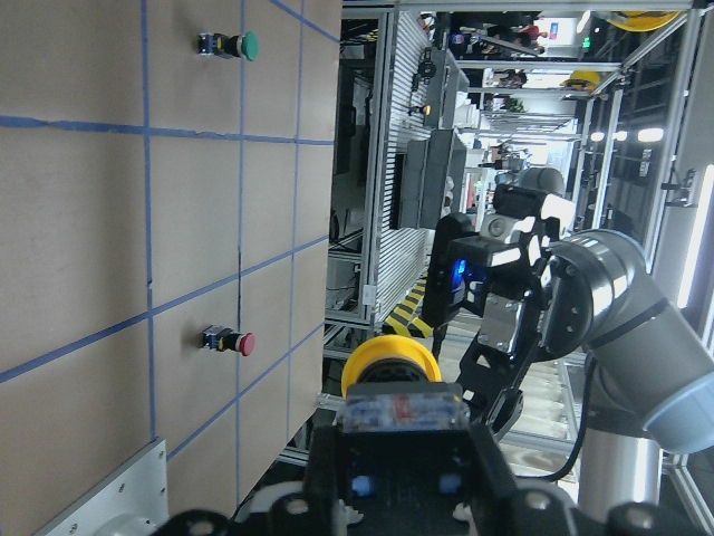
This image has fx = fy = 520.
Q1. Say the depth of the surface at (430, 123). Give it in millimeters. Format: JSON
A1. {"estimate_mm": 2272}

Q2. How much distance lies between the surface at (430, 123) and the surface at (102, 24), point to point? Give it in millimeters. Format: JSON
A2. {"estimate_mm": 1848}

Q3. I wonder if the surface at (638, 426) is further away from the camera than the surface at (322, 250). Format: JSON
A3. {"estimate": false}

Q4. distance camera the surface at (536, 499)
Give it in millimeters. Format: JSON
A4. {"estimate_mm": 110}

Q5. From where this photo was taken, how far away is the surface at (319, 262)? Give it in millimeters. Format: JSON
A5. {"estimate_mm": 1333}

